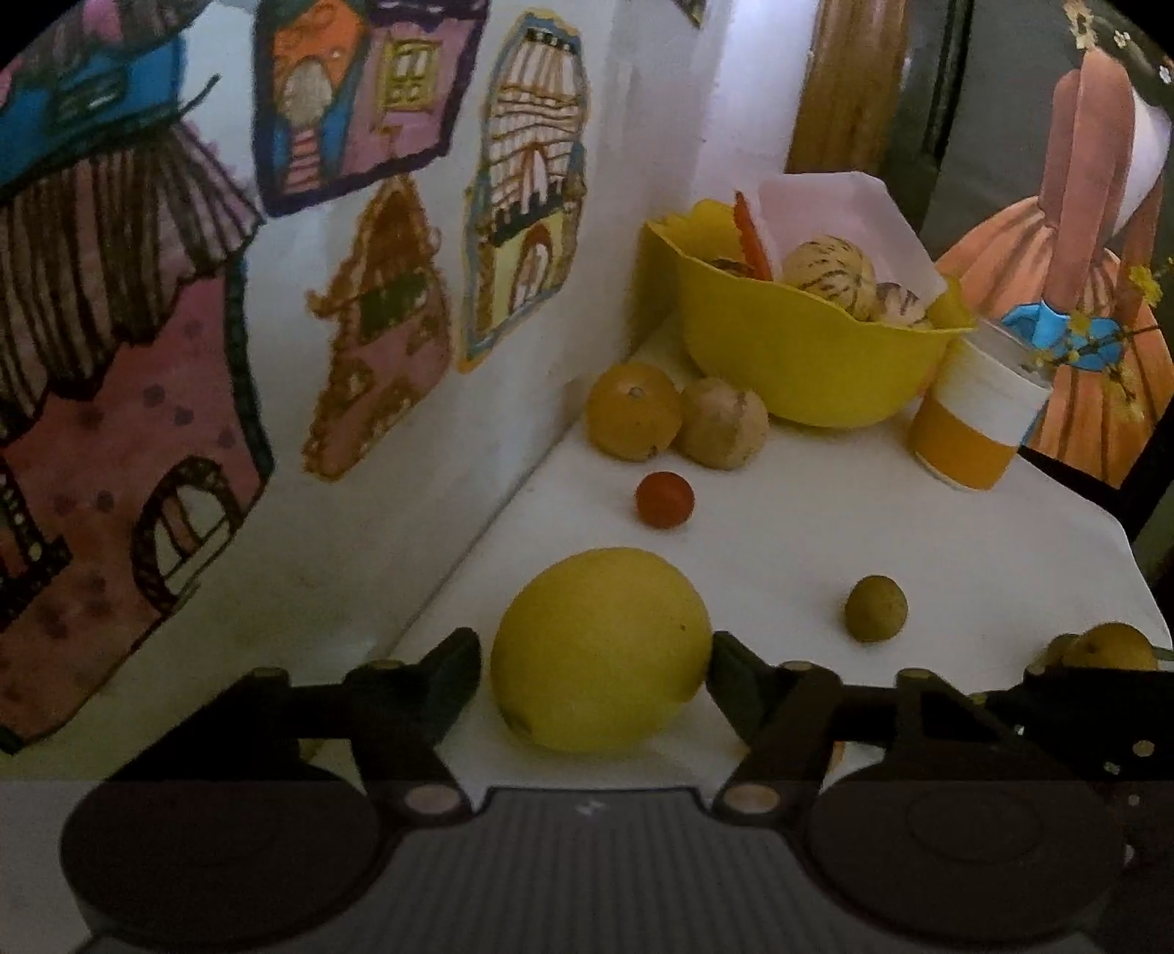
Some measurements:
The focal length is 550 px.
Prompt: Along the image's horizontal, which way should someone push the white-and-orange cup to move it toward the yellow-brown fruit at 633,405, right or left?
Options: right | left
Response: left

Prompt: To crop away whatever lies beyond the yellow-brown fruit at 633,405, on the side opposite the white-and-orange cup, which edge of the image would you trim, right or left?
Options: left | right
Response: left

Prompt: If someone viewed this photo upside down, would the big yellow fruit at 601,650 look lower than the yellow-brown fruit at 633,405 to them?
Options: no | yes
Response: no

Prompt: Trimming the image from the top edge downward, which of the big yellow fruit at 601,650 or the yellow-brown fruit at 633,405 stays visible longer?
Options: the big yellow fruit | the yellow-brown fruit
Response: the big yellow fruit

